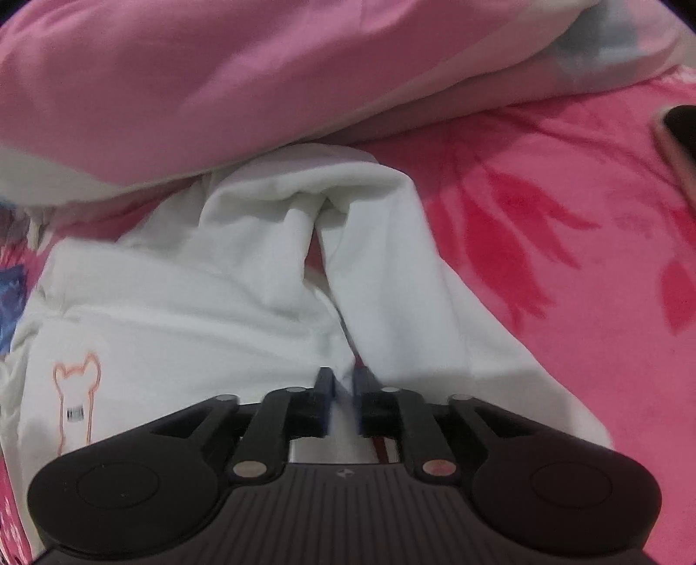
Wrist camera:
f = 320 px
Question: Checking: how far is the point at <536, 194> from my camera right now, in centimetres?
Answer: 16.2

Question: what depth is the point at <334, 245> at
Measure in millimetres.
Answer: 151

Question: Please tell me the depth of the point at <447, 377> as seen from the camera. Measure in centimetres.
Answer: 11.7

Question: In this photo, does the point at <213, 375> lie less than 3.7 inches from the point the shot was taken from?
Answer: No.

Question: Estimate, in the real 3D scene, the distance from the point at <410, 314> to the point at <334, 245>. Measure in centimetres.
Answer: 5.0

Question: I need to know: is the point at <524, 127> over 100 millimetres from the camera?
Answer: Yes.

